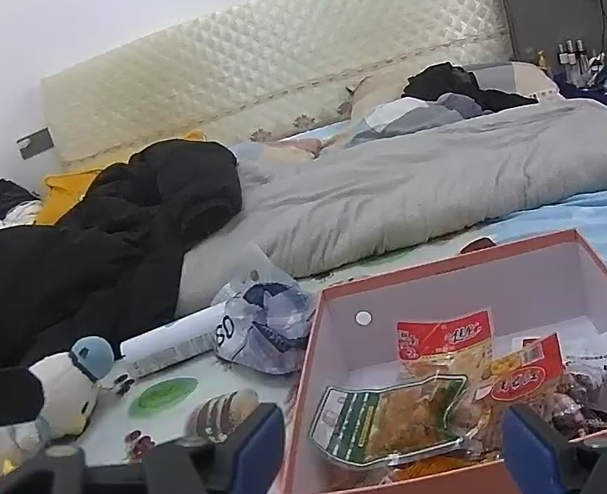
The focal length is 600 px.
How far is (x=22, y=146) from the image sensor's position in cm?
231.3

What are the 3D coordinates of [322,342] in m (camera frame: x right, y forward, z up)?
(0.019, 0.617, -0.099)

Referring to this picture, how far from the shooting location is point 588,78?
1.96 m

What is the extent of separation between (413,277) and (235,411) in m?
0.27

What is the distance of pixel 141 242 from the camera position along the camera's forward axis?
1.07 meters

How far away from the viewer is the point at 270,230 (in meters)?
1.02

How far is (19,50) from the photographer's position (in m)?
2.16

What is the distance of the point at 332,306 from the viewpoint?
684 mm

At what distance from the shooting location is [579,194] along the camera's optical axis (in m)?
0.93

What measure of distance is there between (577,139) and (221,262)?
693mm

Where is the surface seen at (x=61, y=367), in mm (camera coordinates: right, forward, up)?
(-336, 757, -158)

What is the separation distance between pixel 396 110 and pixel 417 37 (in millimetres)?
705

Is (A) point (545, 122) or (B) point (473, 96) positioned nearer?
(A) point (545, 122)

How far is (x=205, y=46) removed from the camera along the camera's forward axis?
209.7 centimetres

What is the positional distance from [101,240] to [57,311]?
14.8cm

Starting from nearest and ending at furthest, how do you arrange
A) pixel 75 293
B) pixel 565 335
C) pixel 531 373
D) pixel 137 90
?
pixel 531 373, pixel 565 335, pixel 75 293, pixel 137 90

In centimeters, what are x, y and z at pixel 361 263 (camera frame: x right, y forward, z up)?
(9.6, 99.0, -2.8)

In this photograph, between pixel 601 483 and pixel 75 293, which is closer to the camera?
pixel 601 483

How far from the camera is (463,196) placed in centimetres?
97.0

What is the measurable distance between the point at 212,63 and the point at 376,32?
611mm

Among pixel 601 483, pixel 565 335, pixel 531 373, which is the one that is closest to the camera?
pixel 601 483

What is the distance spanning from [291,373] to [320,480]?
28.9 centimetres

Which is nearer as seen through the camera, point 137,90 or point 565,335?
point 565,335
